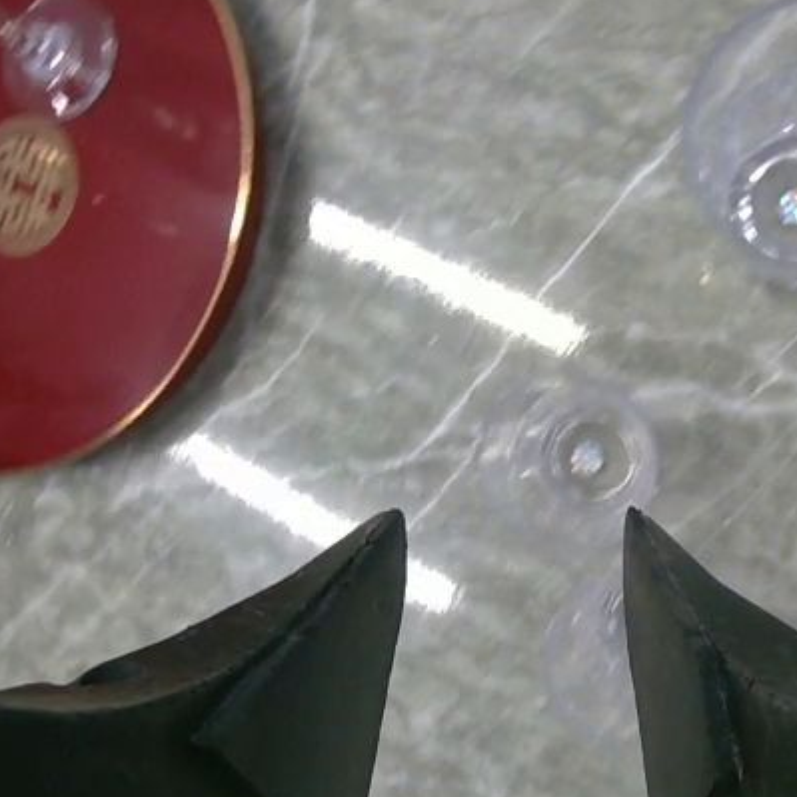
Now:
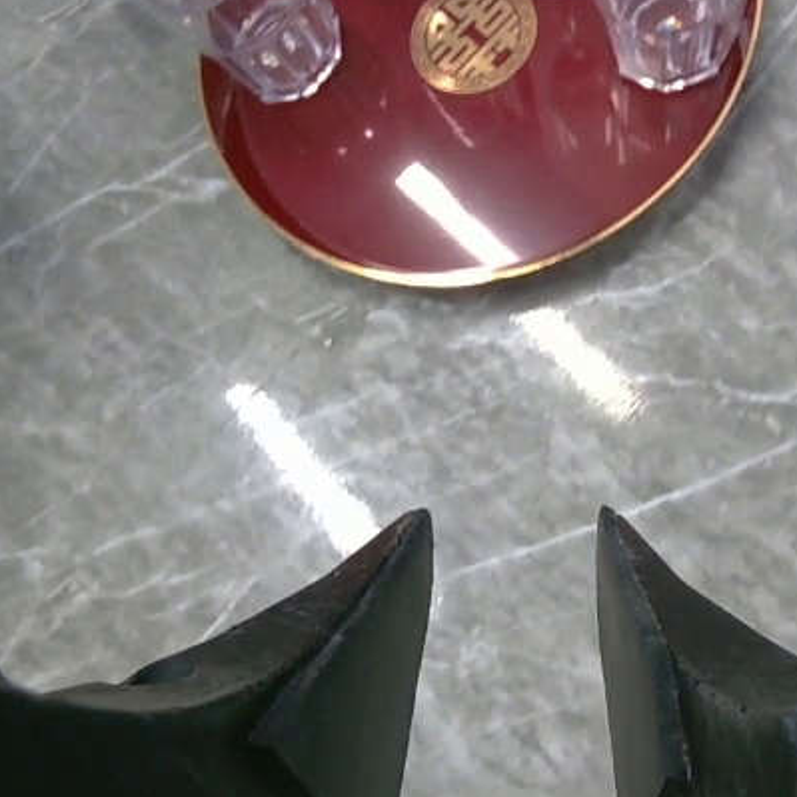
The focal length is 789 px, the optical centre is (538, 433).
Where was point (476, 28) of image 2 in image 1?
[22, 180]
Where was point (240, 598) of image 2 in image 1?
out of view
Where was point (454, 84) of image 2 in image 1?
[22, 246]
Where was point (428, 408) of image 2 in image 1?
[114, 575]
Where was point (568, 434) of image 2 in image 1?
[240, 557]
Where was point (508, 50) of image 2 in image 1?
[58, 191]
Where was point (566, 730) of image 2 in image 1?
out of view
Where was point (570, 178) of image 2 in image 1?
[154, 304]
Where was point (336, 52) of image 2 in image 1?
out of view
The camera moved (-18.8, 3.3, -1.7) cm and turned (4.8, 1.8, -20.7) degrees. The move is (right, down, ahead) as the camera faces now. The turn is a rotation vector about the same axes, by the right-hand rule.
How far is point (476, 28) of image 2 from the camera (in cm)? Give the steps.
Same point in image 1: (22, 180)
Lens distortion: small
Without the rotation = (22, 180) rotated by (-4.8, -1.8, 20.7) degrees = (114, 79)
Shift in x = 114 - 476 = -362 px
Pixels from centre = 114 - 538 = -424 px
Depth = (focal length * move right - pixels from centre * move ahead) / shift = (789 * (-18.8) - (-424) * (-1.7)) / (-362) = (-14833.2 - 720.8) / (-362) = -15554 / (-362) = 43.0 cm
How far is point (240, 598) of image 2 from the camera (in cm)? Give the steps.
Same point in image 1: out of view, so can't triangulate
Depth ~ 40.5 cm
